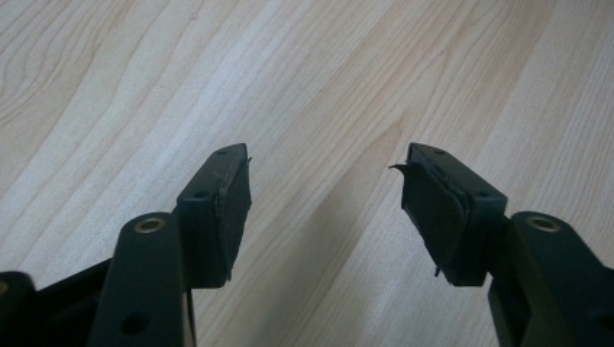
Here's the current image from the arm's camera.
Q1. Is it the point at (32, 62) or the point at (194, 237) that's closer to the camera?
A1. Closer: the point at (194, 237)

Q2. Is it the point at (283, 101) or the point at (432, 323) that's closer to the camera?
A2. Closer: the point at (432, 323)

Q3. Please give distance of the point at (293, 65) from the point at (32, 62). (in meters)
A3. Roughly 0.117 metres in a straight line.

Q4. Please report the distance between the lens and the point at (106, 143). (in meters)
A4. Around 0.132 metres.

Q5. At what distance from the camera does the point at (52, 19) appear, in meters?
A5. It's about 0.147 metres away.

